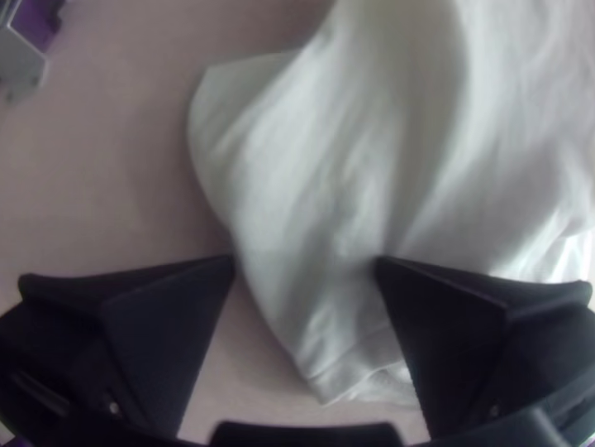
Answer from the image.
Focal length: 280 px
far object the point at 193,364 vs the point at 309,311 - the point at 309,311
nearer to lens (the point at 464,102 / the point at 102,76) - the point at 464,102
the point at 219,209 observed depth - 118 mm
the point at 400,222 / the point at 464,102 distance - 63 mm
